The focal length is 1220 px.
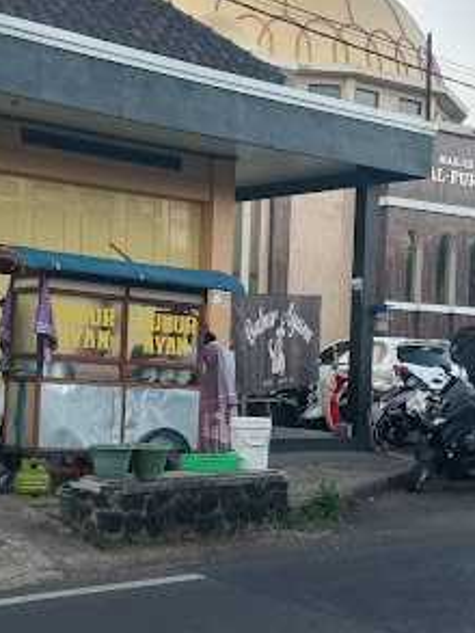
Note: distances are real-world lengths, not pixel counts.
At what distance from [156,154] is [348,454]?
4724mm

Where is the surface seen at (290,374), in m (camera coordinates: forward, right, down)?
(24.83, 1.08, 1.19)

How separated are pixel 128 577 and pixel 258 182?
11.3m

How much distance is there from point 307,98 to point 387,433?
4890 millimetres

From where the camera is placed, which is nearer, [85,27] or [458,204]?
[85,27]

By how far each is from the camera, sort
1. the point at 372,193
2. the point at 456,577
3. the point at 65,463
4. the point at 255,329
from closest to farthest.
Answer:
1. the point at 456,577
2. the point at 65,463
3. the point at 372,193
4. the point at 255,329

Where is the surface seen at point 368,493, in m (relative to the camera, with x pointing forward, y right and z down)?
(13.42, 1.45, 1.97)

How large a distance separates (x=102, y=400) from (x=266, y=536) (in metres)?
2.75

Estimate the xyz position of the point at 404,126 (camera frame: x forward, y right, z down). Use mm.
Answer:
(16741, 2285, -2576)

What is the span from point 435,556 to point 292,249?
24678 millimetres

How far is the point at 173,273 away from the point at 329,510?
3.06 meters

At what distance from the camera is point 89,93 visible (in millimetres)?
13802

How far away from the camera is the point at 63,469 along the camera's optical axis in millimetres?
12233

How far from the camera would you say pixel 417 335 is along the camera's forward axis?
1385 inches

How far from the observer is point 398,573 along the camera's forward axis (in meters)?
8.79

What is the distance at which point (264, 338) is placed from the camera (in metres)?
25.0

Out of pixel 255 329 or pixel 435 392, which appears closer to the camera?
pixel 435 392

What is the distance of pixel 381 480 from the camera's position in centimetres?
1383

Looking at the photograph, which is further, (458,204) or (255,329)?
(458,204)

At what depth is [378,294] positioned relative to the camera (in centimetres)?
3393

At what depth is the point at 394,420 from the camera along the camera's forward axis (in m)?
17.1

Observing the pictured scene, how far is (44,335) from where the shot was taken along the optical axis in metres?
12.1

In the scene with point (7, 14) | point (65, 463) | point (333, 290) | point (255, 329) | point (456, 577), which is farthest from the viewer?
point (333, 290)
